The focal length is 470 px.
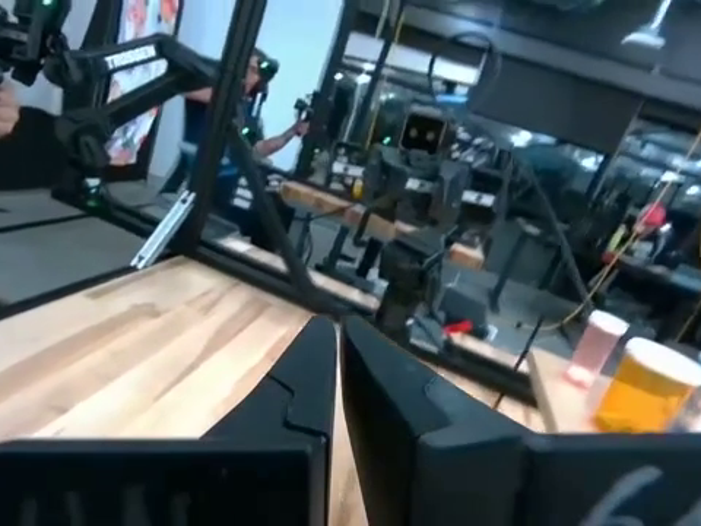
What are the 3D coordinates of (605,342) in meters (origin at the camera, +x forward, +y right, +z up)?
(0.414, 0.208, -0.065)

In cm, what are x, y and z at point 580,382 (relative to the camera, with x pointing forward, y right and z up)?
(43.1, 19.6, -10.2)

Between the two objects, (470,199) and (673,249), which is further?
(673,249)

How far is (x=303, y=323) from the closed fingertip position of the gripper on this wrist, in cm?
60.6

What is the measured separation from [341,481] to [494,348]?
1.672 feet

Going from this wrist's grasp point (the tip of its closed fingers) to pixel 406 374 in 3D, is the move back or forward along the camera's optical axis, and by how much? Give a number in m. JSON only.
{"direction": "back", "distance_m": 0.032}

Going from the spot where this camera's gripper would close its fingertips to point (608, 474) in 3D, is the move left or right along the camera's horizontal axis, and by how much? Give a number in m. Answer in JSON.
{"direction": "right", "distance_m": 0.021}

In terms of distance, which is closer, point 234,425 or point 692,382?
point 234,425

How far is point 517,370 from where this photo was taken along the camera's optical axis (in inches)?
30.64

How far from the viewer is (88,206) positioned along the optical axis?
31.79 inches

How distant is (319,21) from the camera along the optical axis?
2818 millimetres

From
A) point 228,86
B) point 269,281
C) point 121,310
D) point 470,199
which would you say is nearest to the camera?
point 470,199

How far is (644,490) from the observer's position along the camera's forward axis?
4.0 cm

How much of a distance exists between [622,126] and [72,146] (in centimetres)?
420.9

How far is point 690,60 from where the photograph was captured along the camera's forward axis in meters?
3.84

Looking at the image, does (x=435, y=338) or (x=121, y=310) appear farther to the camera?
(x=435, y=338)

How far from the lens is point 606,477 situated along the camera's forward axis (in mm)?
39

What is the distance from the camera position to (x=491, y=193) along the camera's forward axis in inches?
19.97

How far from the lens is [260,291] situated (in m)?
0.76

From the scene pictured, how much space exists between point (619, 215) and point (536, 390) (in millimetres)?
4197

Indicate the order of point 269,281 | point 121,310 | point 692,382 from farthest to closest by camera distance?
point 269,281 > point 121,310 > point 692,382

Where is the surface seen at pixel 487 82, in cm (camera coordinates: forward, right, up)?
(395.9, 108.3, 144.9)

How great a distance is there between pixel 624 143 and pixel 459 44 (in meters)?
1.51

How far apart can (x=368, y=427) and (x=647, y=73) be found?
15.272ft

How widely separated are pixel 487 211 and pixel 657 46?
427.6 centimetres

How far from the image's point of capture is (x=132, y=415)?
40.0cm

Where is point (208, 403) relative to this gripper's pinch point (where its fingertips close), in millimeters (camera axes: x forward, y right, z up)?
(344, -138, -119)
